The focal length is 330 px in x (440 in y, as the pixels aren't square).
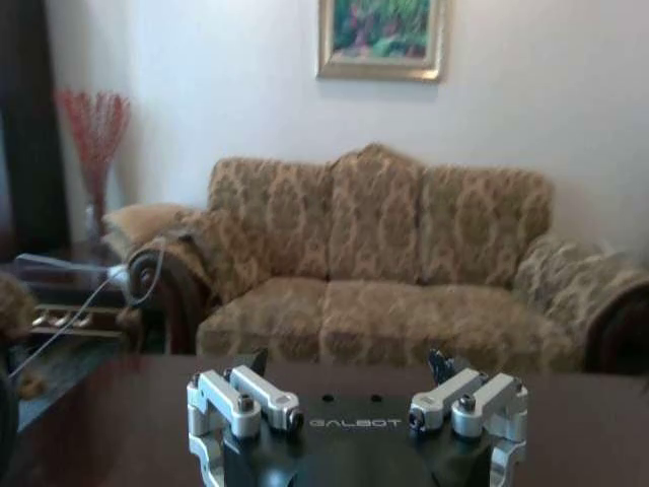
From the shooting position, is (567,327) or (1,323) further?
(567,327)

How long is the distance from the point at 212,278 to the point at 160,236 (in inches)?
11.49

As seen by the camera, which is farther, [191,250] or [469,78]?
[469,78]

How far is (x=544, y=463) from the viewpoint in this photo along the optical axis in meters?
0.692

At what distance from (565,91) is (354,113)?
4.465 feet

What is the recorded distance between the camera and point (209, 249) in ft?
5.169

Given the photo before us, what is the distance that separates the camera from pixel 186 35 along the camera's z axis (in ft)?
7.159

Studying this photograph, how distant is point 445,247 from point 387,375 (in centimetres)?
111.2

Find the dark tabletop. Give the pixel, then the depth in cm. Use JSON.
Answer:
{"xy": [102, 427], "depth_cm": 74.7}

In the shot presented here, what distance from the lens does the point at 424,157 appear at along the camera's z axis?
7.255ft

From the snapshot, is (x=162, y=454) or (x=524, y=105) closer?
(x=162, y=454)

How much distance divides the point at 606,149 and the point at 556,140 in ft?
1.080

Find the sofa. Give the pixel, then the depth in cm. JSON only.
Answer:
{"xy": [384, 264], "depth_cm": 195.5}

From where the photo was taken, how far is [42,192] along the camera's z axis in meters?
2.170

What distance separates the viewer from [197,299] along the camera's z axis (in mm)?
1474

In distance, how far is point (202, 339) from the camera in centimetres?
142.7

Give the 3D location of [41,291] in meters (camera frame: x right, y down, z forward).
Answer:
(-1.354, 0.153, 1.544)

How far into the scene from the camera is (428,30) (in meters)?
2.094

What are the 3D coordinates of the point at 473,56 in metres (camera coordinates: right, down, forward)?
(0.937, -0.930, 2.117)
